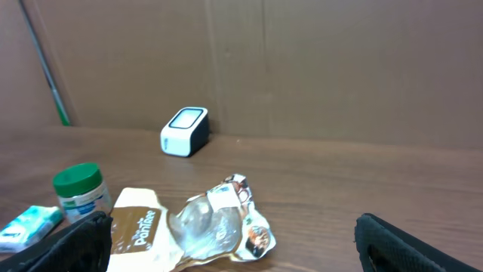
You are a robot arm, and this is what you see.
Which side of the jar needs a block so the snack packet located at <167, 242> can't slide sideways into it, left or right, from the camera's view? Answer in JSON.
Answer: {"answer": "right"}
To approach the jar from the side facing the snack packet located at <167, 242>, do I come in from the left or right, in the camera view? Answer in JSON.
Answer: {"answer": "right"}
